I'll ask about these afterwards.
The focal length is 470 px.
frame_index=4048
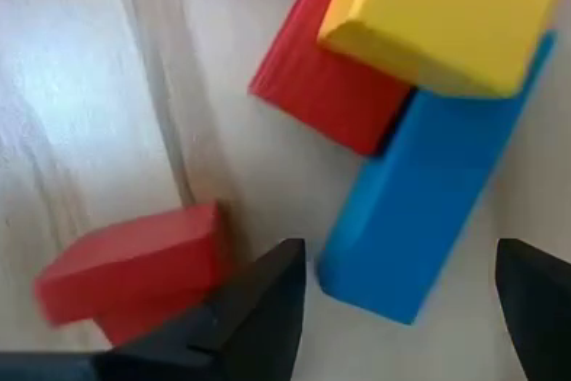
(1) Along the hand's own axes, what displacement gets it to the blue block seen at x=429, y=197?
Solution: 0.2 inches to the right / 0.7 inches up / 0.3 inches back
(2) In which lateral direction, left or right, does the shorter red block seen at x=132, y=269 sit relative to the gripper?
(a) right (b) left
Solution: b
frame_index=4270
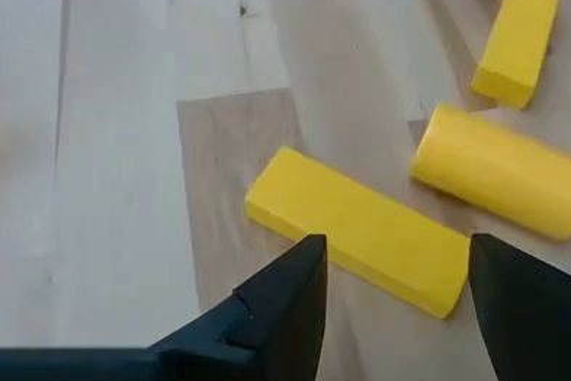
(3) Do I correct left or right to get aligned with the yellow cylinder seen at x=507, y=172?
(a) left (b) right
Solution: b
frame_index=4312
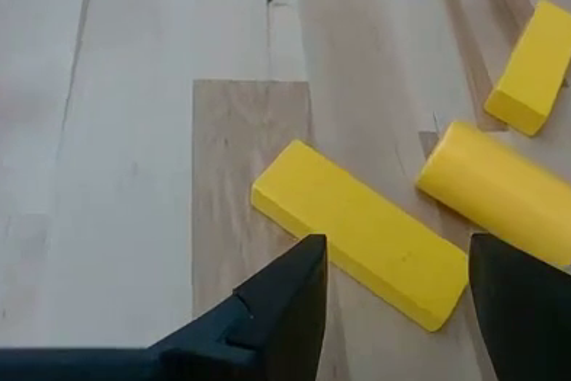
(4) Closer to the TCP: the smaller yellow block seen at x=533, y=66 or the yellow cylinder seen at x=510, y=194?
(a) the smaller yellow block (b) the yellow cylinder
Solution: b
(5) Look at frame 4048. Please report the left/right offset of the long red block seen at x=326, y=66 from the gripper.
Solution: 0.6 inches to the left
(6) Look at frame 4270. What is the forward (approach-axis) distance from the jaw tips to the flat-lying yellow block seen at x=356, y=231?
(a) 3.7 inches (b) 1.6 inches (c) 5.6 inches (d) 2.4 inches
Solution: b
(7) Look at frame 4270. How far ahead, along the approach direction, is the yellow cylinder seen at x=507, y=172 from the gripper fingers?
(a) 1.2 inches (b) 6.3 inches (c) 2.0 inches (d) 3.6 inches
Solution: c
